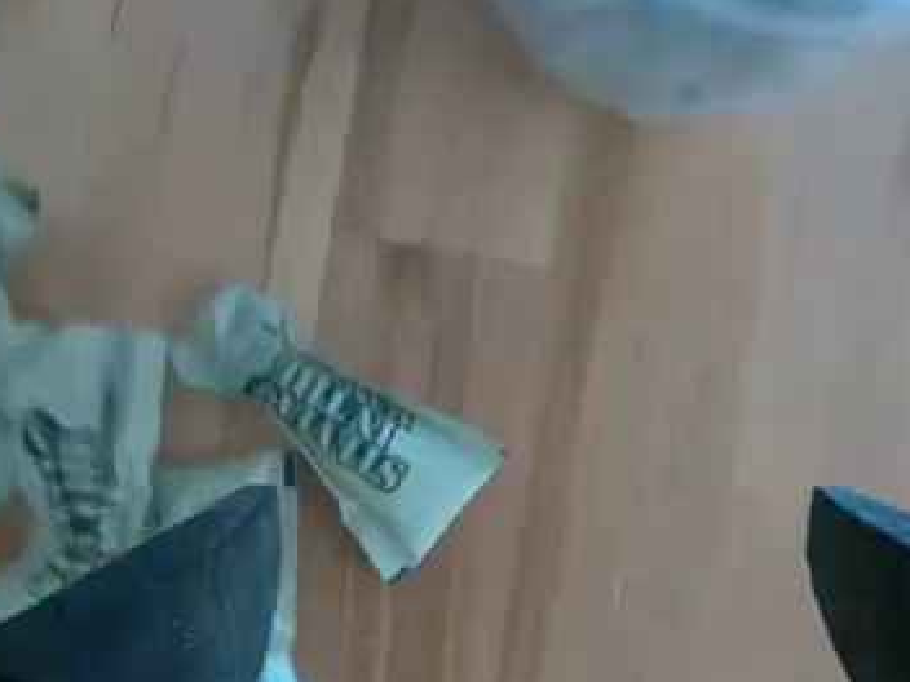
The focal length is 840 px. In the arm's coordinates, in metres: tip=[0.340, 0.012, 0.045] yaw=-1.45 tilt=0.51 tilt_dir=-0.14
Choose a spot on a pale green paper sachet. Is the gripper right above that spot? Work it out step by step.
Pale green paper sachet: pixel (402, 461)
Spot straight below the gripper: (491, 506)
Offset right in the image ~ -0.018 m
Offset up in the image ~ 0.008 m
Image right, in the arm's axes = (cos(yaw), sin(yaw)) = (cos(-1.45), sin(-1.45)) = (0.121, -0.993)
Image up, in the arm's axes = (-sin(yaw), cos(yaw)) = (0.993, 0.121)
Move = offset right * image right + offset up * image up = -0.018 * (0.121, -0.993) + 0.008 * (0.993, 0.121) = (0.006, 0.019) m
New position = tip + move = (0.340, 0.012) + (0.006, 0.019) = (0.346, 0.031) m
Distance to move = sqrt(0.006**2 + 0.019**2) = 0.01992 m
Lined up (within 0.02 m)? 0.01992 < 0.02, so yes
